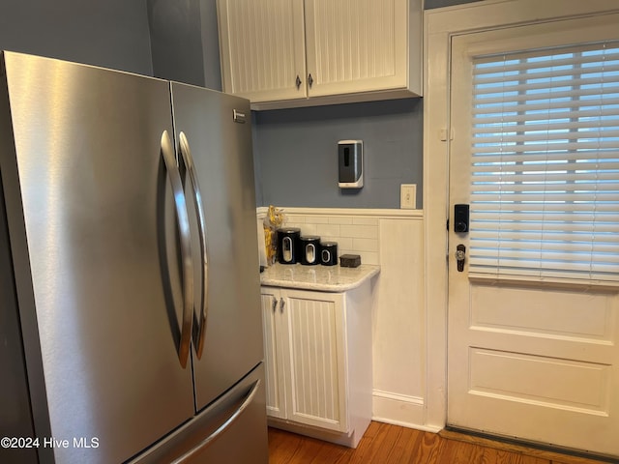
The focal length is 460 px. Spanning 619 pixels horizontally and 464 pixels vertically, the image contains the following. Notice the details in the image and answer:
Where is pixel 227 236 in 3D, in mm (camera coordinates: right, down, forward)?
(-289, 15, 1629)

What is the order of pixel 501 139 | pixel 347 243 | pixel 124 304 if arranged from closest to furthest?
1. pixel 124 304
2. pixel 501 139
3. pixel 347 243

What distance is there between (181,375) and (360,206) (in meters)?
1.33

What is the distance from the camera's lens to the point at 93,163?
1.13 metres

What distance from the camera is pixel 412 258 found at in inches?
92.4

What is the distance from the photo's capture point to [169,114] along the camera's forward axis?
4.45 feet

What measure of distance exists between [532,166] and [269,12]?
140cm

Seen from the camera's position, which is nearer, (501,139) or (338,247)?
(501,139)

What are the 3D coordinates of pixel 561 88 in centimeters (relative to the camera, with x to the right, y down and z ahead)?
(106, -60, 194)

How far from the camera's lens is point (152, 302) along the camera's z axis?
1.31 meters

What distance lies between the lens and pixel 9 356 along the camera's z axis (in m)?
1.13

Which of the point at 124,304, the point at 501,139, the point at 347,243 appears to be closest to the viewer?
the point at 124,304

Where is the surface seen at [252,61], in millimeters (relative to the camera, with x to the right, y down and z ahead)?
(-277, -835, 2254)

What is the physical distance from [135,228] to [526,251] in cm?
168

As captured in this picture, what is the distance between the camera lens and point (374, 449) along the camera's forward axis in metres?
2.29

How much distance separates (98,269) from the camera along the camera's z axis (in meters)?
1.16

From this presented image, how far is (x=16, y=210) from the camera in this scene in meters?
1.02

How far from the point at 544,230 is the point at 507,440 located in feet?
3.50

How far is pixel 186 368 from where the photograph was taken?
146 centimetres

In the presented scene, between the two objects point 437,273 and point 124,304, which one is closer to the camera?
point 124,304

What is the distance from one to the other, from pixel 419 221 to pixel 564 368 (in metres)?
0.95

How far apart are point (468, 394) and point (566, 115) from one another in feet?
4.61

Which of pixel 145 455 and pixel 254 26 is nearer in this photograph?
pixel 145 455
